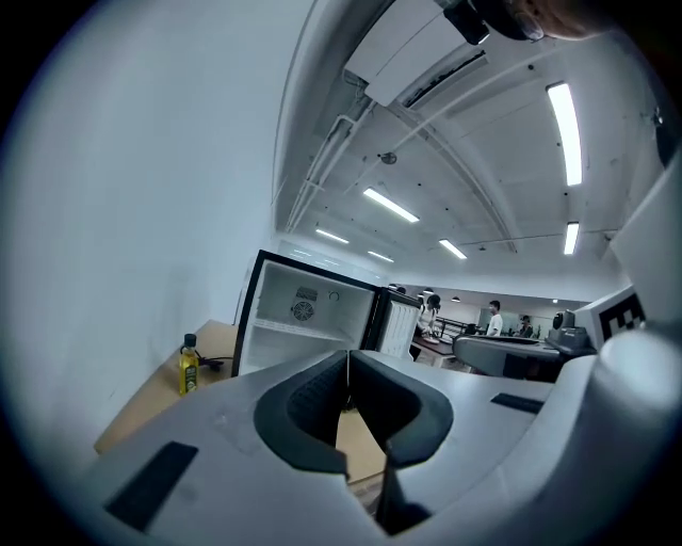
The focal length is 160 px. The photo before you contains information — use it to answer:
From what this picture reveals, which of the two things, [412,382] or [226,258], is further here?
[226,258]

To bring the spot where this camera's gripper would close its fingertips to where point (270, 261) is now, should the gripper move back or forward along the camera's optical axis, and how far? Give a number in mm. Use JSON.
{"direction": "forward", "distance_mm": 298}

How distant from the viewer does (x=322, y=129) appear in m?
1.857

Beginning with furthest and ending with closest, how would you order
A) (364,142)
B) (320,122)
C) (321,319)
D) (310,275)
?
(364,142) > (320,122) > (321,319) > (310,275)

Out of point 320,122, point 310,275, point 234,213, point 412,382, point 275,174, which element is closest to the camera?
point 412,382

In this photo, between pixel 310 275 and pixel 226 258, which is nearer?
pixel 310 275

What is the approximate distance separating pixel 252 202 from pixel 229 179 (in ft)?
1.807

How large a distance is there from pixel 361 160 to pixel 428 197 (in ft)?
4.972

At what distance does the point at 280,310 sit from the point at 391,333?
0.432 m

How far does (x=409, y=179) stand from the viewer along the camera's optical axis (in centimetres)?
257.0

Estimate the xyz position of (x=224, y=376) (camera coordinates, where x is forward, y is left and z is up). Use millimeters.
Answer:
(426, 416, -369)

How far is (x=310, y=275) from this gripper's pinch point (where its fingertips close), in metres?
0.357

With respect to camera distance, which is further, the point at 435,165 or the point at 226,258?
the point at 435,165

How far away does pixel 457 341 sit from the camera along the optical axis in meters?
0.142

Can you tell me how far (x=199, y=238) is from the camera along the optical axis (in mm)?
490

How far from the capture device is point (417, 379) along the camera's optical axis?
65 millimetres

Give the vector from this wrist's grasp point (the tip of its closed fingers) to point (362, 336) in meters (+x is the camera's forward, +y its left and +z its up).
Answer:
(0.400, -0.056, -0.162)

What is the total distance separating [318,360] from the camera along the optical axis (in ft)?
0.292

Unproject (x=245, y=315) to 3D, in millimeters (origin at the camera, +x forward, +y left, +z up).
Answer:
(380, 258, -115)

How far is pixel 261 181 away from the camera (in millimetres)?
1091

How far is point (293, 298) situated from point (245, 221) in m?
0.883

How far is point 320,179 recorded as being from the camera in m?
2.180

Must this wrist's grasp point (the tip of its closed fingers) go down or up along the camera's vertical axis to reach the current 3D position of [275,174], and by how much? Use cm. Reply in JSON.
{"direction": "up", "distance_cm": 104.3}

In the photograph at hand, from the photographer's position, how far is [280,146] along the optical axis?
1.107m

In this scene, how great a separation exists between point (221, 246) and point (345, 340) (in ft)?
2.653

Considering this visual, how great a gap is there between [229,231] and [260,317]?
0.625 meters

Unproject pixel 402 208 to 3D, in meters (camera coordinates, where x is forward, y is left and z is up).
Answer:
(2.504, -0.982, 1.057)
